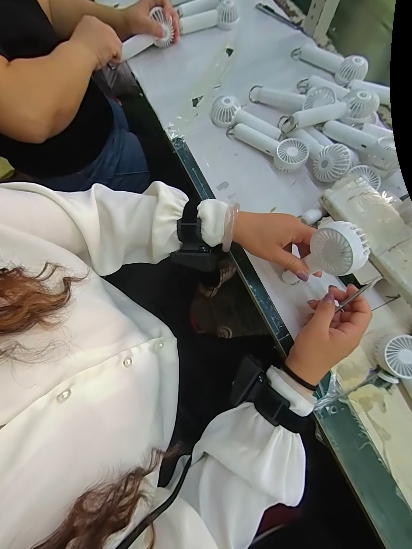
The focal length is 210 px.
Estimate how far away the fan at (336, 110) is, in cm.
38.0
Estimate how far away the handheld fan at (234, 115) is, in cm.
41.4
